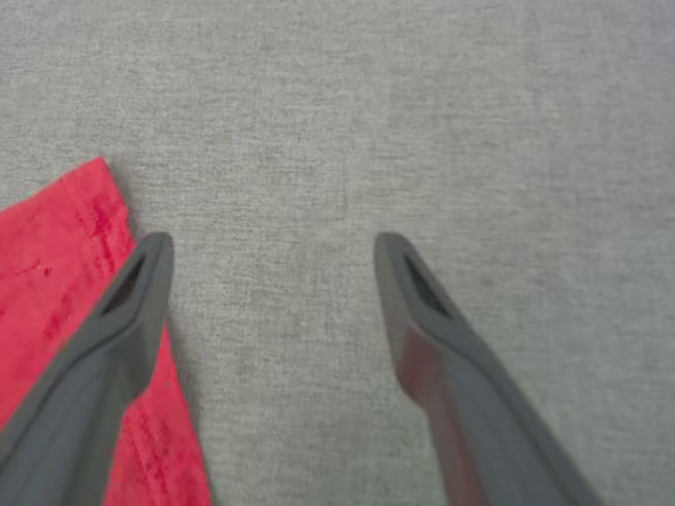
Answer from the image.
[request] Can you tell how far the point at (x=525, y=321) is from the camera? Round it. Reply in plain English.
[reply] 17 cm or so.
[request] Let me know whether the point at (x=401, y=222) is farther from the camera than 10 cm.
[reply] Yes.
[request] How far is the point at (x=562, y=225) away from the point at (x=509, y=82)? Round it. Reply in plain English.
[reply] Approximately 6 cm.
